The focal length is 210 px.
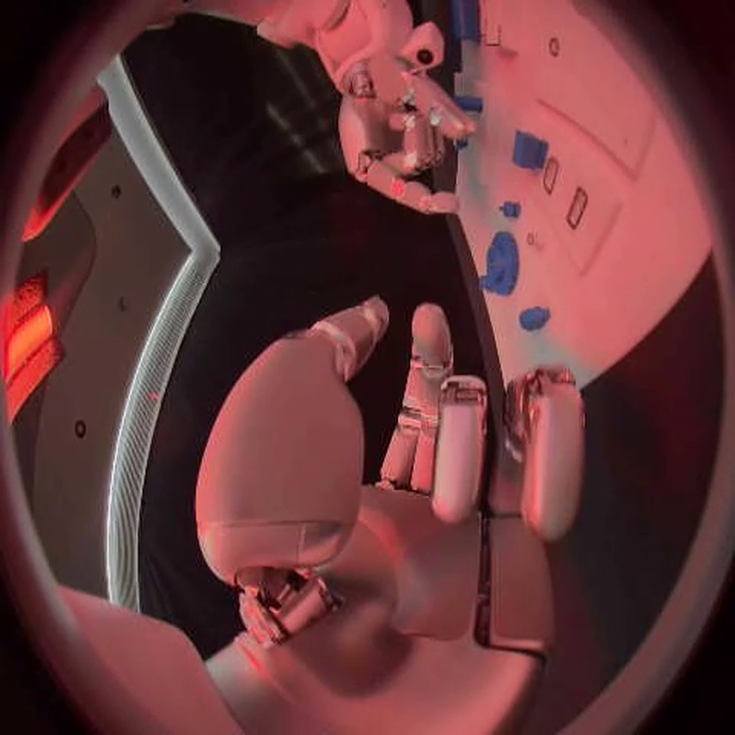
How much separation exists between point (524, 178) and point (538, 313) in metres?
0.105

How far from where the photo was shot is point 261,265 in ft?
3.664

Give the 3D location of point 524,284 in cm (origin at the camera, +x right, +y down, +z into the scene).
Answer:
(16.3, -7.0, 18.2)

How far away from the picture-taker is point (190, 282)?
111.5cm

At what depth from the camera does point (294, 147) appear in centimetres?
101.3

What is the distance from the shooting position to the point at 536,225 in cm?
14.0

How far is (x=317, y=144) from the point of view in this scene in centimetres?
100.5

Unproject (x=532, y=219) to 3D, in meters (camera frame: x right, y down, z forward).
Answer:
(0.151, -0.111, 0.144)

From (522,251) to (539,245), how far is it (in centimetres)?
3.2

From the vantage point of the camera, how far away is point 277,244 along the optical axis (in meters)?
1.151

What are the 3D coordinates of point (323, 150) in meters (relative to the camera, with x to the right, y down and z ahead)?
(-0.306, -1.088, 1.030)

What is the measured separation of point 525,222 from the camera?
156mm

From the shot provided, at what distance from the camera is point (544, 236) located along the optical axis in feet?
0.436

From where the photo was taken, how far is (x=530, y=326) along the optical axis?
154mm

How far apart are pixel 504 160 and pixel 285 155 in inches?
58.19
